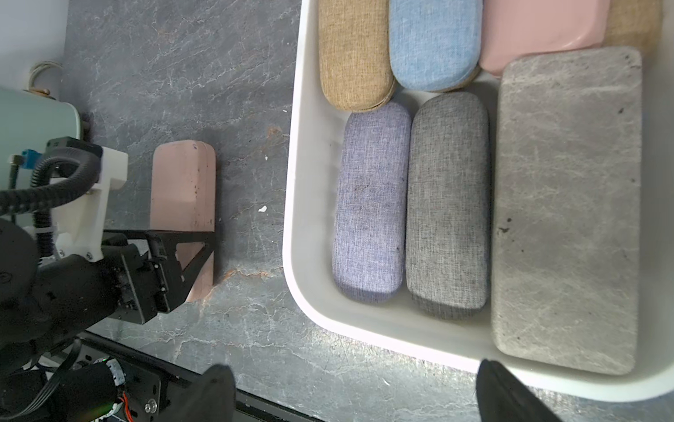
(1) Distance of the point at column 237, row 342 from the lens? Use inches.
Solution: about 13.6 inches
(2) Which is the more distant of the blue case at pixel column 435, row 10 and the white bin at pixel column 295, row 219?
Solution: the white bin
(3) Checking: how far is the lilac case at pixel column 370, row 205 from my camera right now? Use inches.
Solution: about 9.3 inches
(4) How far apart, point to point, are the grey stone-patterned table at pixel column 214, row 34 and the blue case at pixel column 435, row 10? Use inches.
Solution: about 12.3 inches
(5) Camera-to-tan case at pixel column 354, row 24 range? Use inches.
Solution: about 8.7 inches
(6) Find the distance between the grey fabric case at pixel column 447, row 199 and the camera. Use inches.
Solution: about 8.3 inches
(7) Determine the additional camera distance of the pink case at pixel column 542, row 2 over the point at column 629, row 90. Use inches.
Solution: about 0.9 inches
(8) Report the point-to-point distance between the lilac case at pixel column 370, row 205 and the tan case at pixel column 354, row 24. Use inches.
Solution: about 5.0 inches
